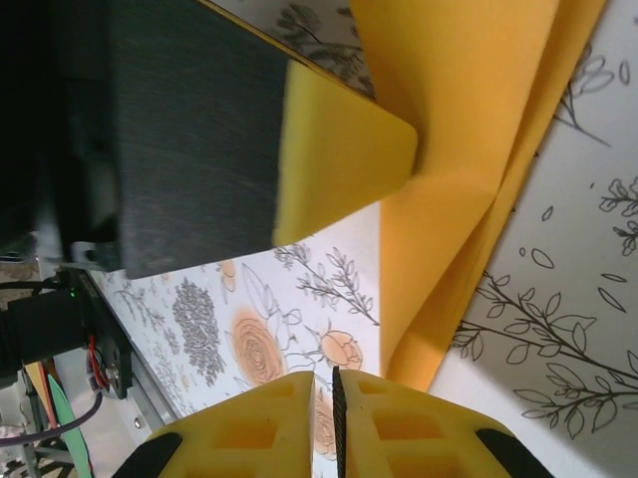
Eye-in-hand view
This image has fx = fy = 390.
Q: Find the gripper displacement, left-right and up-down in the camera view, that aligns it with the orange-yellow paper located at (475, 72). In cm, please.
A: 3.1 cm to the right and 6.9 cm up
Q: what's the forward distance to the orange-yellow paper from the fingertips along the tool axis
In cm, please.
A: roughly 1.8 cm
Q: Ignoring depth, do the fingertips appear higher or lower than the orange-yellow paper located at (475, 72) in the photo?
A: lower
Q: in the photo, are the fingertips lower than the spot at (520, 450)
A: no
